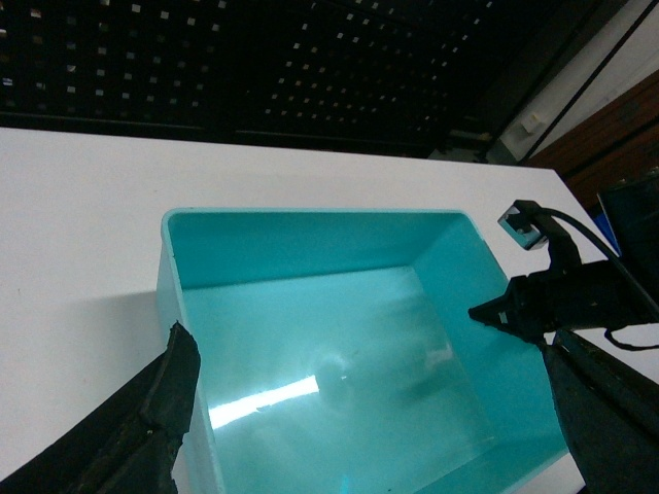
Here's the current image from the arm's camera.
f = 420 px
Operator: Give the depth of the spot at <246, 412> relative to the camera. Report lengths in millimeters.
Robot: 326 mm.
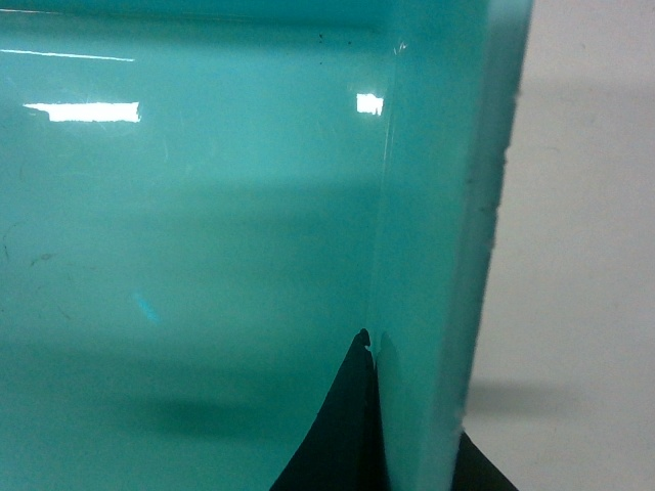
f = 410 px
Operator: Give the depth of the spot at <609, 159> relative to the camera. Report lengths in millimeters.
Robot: 147 mm.
